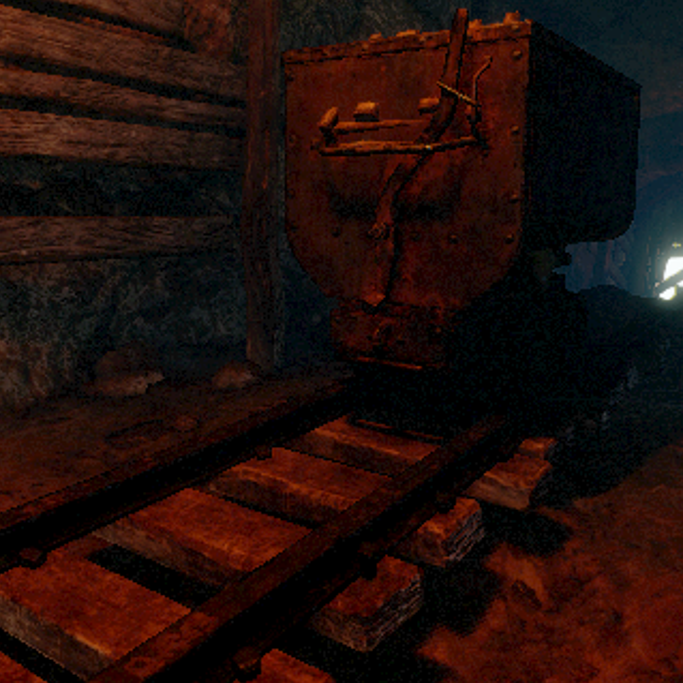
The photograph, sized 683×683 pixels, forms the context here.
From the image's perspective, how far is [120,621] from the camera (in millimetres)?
1565

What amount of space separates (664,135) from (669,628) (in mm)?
11134

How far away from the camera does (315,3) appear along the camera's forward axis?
5.48m

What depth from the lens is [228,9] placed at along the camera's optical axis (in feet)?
15.1

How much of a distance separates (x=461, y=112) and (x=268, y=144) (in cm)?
252

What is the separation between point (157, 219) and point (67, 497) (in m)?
2.57

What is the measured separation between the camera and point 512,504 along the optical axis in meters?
2.24

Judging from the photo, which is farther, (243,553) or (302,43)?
(302,43)

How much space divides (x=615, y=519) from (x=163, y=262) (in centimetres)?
372

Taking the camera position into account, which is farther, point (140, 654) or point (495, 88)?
point (495, 88)

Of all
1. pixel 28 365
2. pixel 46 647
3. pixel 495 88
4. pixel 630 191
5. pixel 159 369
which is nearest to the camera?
pixel 46 647

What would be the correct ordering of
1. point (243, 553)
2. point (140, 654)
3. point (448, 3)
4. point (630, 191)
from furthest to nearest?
point (448, 3) > point (630, 191) > point (243, 553) > point (140, 654)

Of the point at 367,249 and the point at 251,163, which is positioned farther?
the point at 251,163

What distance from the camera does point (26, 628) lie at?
5.44ft

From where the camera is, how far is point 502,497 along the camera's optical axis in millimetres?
2261

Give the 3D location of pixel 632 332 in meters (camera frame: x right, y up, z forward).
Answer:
(1.75, 0.07, 3.98)

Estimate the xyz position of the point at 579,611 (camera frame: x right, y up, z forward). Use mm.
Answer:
(716, -791, 2090)

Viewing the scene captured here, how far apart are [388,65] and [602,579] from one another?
72.6 inches

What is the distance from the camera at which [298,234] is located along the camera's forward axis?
2.69 m

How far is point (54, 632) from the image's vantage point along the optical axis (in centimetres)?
159

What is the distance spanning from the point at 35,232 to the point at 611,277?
11.4m

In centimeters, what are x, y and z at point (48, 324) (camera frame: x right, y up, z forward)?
(-171, 13, 421)

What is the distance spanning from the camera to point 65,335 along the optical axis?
4340mm
